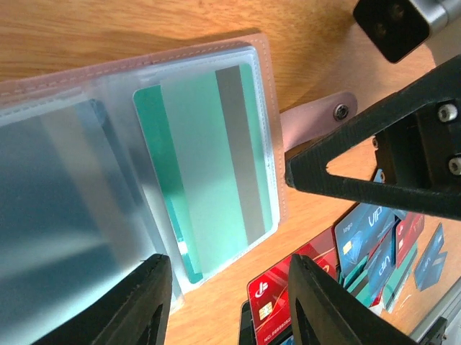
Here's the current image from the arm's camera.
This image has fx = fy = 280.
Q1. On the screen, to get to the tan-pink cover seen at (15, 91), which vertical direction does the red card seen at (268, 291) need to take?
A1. up

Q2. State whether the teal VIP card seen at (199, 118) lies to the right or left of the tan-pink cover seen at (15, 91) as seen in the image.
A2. right

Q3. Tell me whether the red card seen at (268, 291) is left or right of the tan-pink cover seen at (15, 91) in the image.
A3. right

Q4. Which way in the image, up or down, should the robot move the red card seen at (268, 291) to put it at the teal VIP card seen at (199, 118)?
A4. up

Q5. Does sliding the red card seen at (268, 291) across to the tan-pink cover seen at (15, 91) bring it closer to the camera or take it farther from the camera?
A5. closer

